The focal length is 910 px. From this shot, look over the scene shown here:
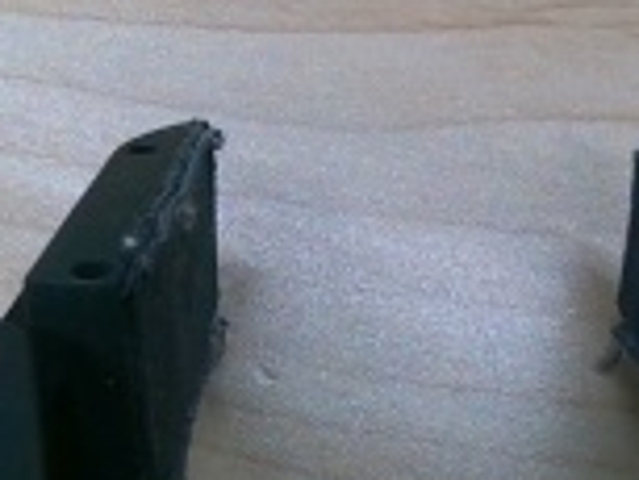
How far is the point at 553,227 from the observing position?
0.375ft

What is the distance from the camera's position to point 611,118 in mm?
120

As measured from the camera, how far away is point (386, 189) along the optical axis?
4.59 inches

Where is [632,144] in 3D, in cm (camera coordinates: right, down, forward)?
(4.2, -1.3, 11.9)

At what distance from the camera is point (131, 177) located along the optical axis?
8.3 cm

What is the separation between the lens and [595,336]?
0.355ft

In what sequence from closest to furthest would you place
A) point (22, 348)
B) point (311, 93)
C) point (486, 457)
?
point (22, 348) < point (486, 457) < point (311, 93)

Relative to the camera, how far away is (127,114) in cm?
12.2

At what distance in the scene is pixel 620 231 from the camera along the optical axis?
0.374ft

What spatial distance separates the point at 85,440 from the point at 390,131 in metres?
0.063

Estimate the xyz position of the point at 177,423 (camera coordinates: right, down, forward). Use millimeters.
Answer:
(-12, 15, 79)

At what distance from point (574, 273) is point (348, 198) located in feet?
0.097

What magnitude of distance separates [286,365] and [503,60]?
52 millimetres

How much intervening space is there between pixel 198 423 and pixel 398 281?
2.9cm

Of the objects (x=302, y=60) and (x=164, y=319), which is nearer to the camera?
(x=164, y=319)

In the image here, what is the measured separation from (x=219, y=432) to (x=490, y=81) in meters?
0.059

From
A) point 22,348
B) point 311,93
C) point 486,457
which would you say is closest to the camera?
point 22,348

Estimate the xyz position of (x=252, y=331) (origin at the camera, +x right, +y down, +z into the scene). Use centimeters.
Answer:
(-0.8, 1.1, 10.9)

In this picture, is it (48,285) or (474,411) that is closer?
(48,285)

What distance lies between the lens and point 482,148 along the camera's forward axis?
0.119 meters

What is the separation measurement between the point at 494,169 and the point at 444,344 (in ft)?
0.082

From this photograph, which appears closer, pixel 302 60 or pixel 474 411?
pixel 474 411

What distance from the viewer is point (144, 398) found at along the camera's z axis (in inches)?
2.79
